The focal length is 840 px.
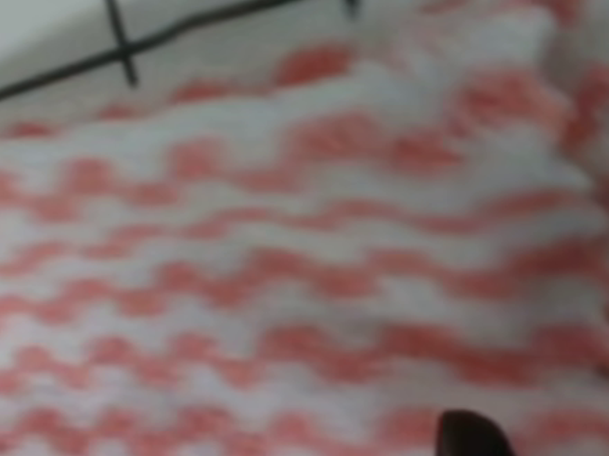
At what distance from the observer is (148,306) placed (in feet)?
0.53

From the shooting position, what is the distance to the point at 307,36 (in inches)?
5.99

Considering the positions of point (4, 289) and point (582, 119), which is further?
point (4, 289)

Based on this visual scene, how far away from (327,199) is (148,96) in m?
0.04

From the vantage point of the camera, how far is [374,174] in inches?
5.54

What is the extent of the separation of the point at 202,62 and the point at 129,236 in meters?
0.04

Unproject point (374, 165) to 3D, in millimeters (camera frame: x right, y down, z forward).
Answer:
(12, -10, 141)

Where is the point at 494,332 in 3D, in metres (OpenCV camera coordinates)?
(0.030, 0.017, 0.136)

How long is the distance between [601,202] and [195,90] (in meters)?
0.07

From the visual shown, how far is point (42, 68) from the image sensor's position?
0.586 feet

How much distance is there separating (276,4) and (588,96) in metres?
0.06

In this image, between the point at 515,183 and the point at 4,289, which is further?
the point at 4,289

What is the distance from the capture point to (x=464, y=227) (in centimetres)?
13.6

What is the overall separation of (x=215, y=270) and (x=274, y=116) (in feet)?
0.10

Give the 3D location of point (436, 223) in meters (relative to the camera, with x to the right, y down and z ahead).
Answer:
(0.021, -0.001, 0.138)

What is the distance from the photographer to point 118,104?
0.17 m

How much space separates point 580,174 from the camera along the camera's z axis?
132 mm

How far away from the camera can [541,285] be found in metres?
0.14

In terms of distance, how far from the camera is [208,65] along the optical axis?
161 mm

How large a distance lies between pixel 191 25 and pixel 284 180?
0.04 metres
